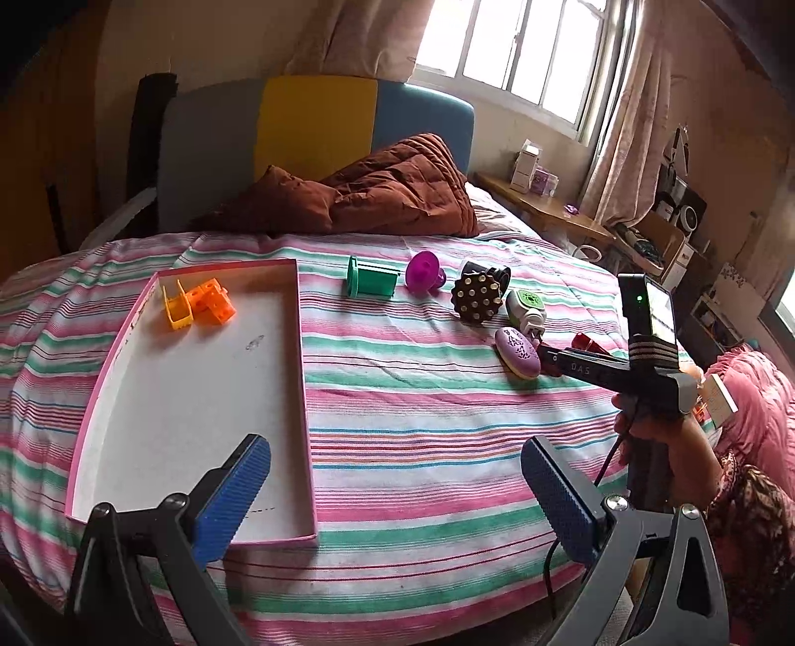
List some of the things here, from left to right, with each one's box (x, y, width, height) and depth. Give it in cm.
- white shallow box: [65, 260, 252, 286]; 20.0 cm
- orange plastic toy: [161, 280, 32, 50]; 26.1 cm
- orange plastic toy: [186, 278, 40, 34]; 27.7 cm
- brown pillow: [191, 165, 149, 69]; 41.4 cm
- orange plastic toy: [201, 281, 35, 43]; 27.6 cm
- green plastic spool: [346, 256, 53, 42]; 35.5 cm
- purple plastic stamp: [405, 250, 41, 42]; 39.1 cm
- black studded ball: [452, 272, 50, 52]; 36.7 cm
- purple plastic stamp: [494, 327, 47, 53]; 30.9 cm
- green white plastic device: [506, 289, 40, 48]; 35.9 cm
- white box: [511, 139, 31, 54]; 100.1 cm

